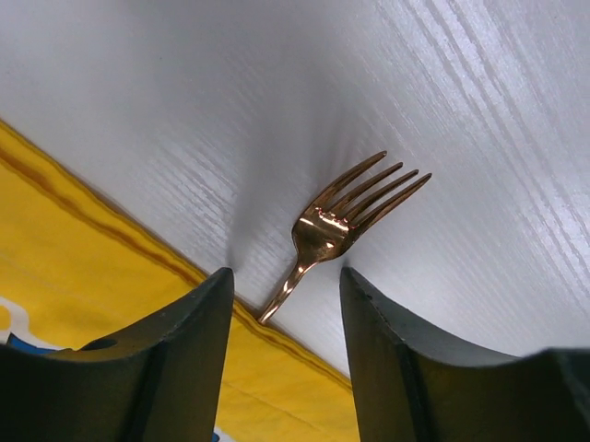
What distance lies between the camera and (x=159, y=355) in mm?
67

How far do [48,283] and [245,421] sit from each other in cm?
13.7

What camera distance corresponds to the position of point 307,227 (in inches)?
5.37

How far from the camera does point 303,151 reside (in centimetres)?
11.9

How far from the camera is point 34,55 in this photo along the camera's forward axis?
0.107 meters

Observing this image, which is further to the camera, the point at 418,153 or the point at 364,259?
the point at 364,259

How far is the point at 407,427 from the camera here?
2.59 inches

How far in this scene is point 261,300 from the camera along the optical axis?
0.161 metres

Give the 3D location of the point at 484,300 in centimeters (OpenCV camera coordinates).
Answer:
(8.1, 3.3, 15.3)

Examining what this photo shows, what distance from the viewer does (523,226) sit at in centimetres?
13.0

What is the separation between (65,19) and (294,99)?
6.8 cm

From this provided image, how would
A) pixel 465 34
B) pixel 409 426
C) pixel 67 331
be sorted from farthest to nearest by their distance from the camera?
pixel 67 331
pixel 465 34
pixel 409 426

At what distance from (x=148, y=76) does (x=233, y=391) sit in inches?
6.56

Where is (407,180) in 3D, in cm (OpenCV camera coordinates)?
(3.8, -1.5, 12.3)

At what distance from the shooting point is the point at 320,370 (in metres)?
0.185

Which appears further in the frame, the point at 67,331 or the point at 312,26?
the point at 67,331

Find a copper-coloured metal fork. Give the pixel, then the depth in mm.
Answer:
[343,214], 132 mm

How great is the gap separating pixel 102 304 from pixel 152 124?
0.094 m
